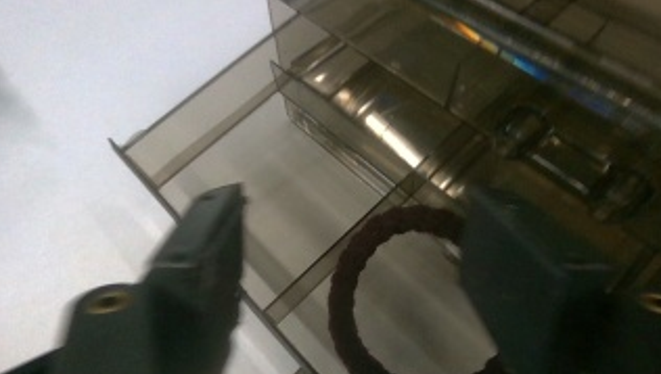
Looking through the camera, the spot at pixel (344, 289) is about 4.7 inches away.
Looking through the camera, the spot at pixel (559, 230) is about 3.2 inches away.
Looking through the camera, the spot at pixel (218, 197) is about 3.7 inches away.
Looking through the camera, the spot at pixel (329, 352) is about 6.7 inches away.
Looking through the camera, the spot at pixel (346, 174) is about 8.3 inches away.
